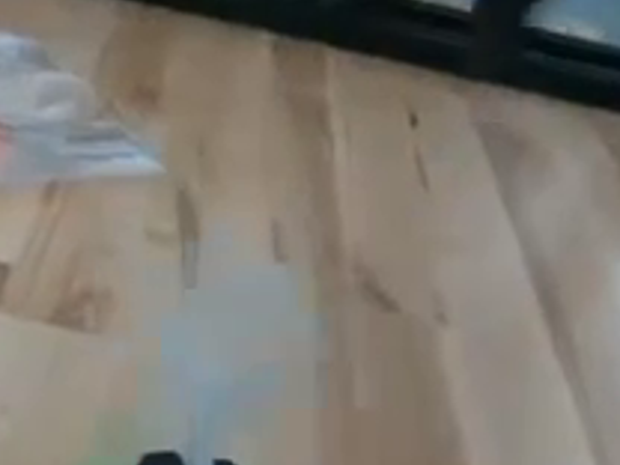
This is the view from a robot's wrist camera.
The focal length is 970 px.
- Pixel (615, 302) is how far from the camera?
[A] 48 cm
[B] 26 cm
[C] 8 cm
[D] 14 cm
- A
- Work out how far pixel (284, 225) is from the camera's viewpoint.
[A] 45 cm
[B] 22 cm
- A
- Checking: how far is pixel (233, 386) from my camera right now?
[A] 34 cm
[B] 19 cm
[C] 63 cm
- A
- How far back from the lens is pixel (114, 377)?
[A] 52 cm
[B] 33 cm
- B
- Pixel (487, 386) — depth?
[A] 39 cm
[B] 62 cm
- A
- What is the distance between the camera and pixel (236, 314)?
[A] 38 cm
[B] 54 cm
- A
- depth from camera for pixel (37, 195)
[A] 84 cm
[B] 29 cm
[C] 59 cm
[D] 41 cm
- D
- Now find how far pixel (615, 302) is from pixel (236, 314).
[A] 85 cm
[B] 41 cm
[C] 9 cm
[D] 19 cm
- D
